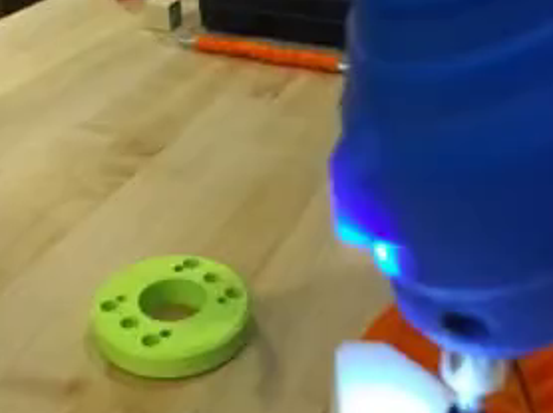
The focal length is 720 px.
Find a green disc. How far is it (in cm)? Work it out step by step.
Pixel: (172, 306)
Edges: (90, 317), (249, 317)
Span in the image = 249 − 90 = 159 px
True span ≈ 8.5 cm
Depth = focal length × true span ÷ span in the image = 720 × 8.5 ÷ 159 = 38.5 cm
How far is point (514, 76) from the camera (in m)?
0.10
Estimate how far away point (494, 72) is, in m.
0.10
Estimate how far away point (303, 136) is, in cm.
61.3
